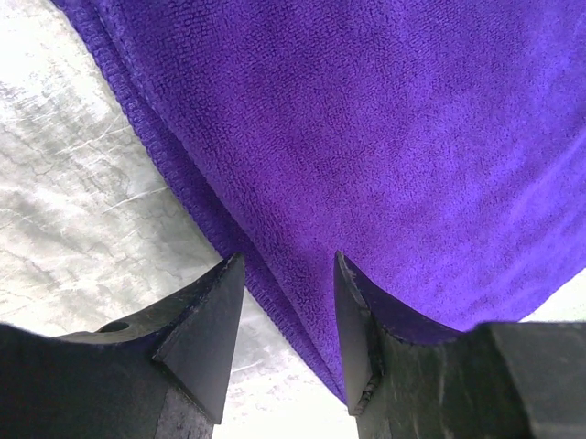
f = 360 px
I want to know how far pixel [58, 290] is from the camera. Answer in millimeters.
It's 131 mm away.

Compare the depth of pixel [27, 58] and pixel [334, 326]; which is closer to the camera?
pixel [27, 58]

Distance of pixel [46, 219] from the lens? Answer in millimeters.
I'd estimate 121 mm.

Range to pixel [420, 91]? Answer in millimeters.
Pixel [420, 91] sits about 151 mm away.

Judge whether pixel [48, 86] lies more than 50 mm away from the camera. Return a boolean.
true

